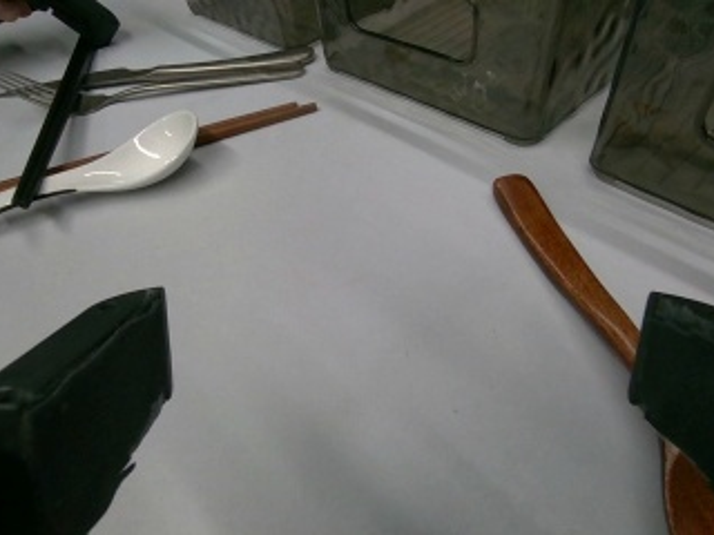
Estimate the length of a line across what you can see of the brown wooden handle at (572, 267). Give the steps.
Real size ≈ 1.3 cm
Endpoints: (554, 281), (583, 260)
Size in the image = √((583 − 554)² + (281 − 260)²) = 36 px
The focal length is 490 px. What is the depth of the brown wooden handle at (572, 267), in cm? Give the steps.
Depth = focal length × real size / size in the image = 490 × 1.3 / 36 = 17.7 cm
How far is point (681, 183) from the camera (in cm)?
17.9
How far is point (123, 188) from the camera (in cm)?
23.9
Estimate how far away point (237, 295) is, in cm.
19.1
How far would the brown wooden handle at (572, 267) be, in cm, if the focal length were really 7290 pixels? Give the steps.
Depth = focal length × real size / size in the image = 7290 × 1.3 / 36 = 263.2 cm
